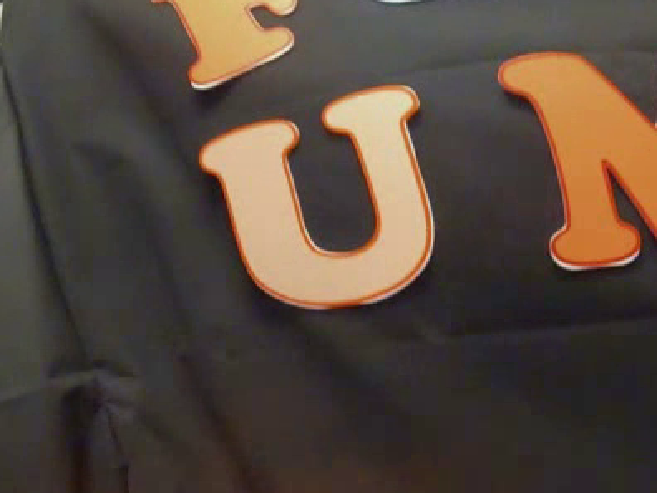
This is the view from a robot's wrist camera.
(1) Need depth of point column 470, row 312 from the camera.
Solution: 67.4 cm.
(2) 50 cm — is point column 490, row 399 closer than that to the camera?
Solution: No.
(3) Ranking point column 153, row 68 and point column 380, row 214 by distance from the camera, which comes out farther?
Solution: Point column 153, row 68.
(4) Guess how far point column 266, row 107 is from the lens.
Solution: 76.9 cm.
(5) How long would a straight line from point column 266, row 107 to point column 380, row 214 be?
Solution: 24.8 cm.
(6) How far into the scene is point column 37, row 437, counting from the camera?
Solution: 59.5 cm.
